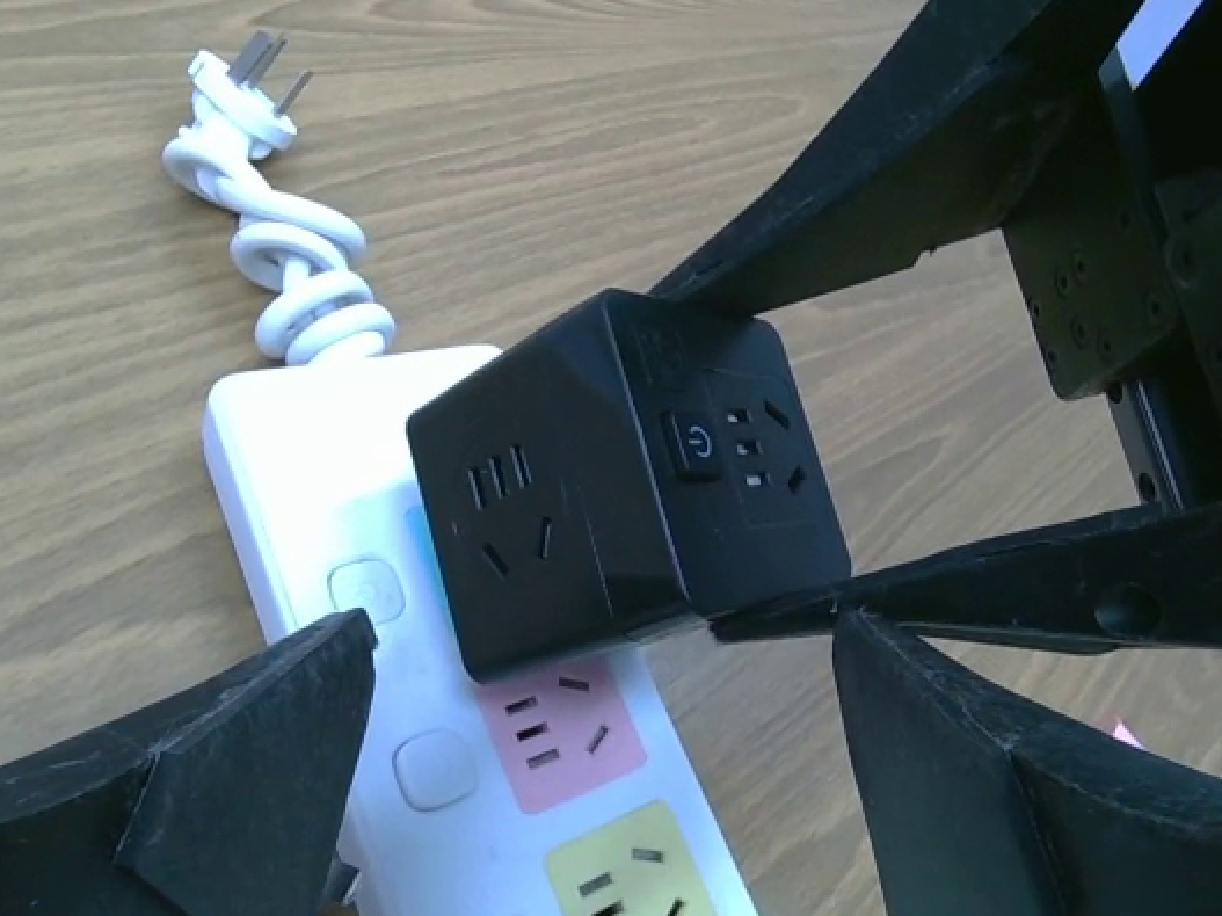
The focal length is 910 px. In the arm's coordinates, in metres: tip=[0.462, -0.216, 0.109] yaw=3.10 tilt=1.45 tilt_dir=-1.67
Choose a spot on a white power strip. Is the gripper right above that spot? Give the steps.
White power strip: pixel (557, 912)
Where the gripper would land: (586, 646)
Error right in the image ≈ 0.016 m, after correcting for the viewing angle (in raw pixels, the point is left of the landing spot)
Error up in the image ≈ -0.034 m
Image right, in the arm's axes = (cos(yaw), sin(yaw)) = (cos(3.10), sin(3.10)) = (-0.999, 0.042)
Image up, in the arm's axes = (-sin(yaw), cos(yaw)) = (-0.042, -0.999)
Move = error right · image right + error up · image up = 0.016 · (-0.999, 0.042) + (-0.034) · (-0.042, -0.999) = (-0.015, 0.035) m
Target = tip + move = (0.462, -0.216) + (-0.015, 0.035) = (0.447, -0.181) m
Distance to move = √((-0.015)² + 0.035²) = 0.038 m
Lined up (within 0.02 m)? 0.038 ≥ 0.02, so no
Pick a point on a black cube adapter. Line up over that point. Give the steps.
Black cube adapter: pixel (624, 488)
Where the gripper would land: (586, 646)
Error right in the image ≈ -0.002 m
Error up in the image ≈ 0.020 m
Image right, in the arm's axes = (cos(yaw), sin(yaw)) = (cos(3.10), sin(3.10)) = (-0.999, 0.042)
Image up, in the arm's axes = (-sin(yaw), cos(yaw)) = (-0.042, -0.999)
Move = error right · image right + error up · image up = -0.002 · (-0.999, 0.042) + 0.020 · (-0.042, -0.999) = (0.001, -0.020) m
Target = tip + move = (0.462, -0.216) + (0.001, -0.020) = (0.463, -0.236) m
Distance to move = √(0.001² + (-0.020)²) = 0.02002 m
Lined up before moving (within 0.02 m)? 0.02002 ≥ 0.02, so no
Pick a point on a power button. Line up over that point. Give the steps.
Power button: pixel (687, 430)
Where the gripper would land: (586, 646)
Error right in the image ≈ 0.008 m
Error up in the image ≈ 0.031 m
Image right, in the arm's axes = (cos(yaw), sin(yaw)) = (cos(3.10), sin(3.10)) = (-0.999, 0.042)
Image up, in the arm's axes = (-sin(yaw), cos(yaw)) = (-0.042, -0.999)
Move = error right · image right + error up · image up = 0.008 · (-0.999, 0.042) + 0.031 · (-0.042, -0.999) = (-0.009, -0.031) m
Target = tip + move = (0.462, -0.216) + (-0.009, -0.031) = (0.453, -0.247) m
Distance to move = √((-0.009)² + (-0.031)²) = 0.032 m
Lined up before moving (within 0.02 m)? 0.032 ≥ 0.02, so no
